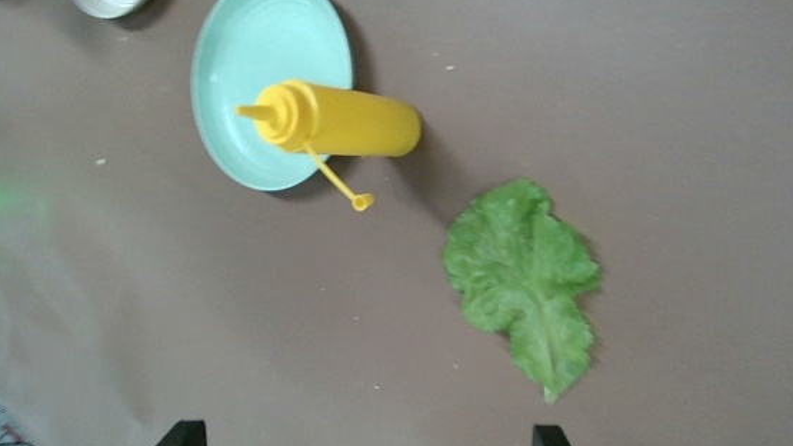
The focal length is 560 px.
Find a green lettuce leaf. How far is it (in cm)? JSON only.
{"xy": [519, 265], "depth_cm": 42.0}
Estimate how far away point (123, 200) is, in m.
0.69
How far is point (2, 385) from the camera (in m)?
0.91
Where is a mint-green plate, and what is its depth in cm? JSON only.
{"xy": [272, 32], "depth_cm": 52.7}
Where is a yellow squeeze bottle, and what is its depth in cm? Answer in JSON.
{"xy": [300, 117], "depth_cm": 34.3}
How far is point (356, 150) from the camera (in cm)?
41.0
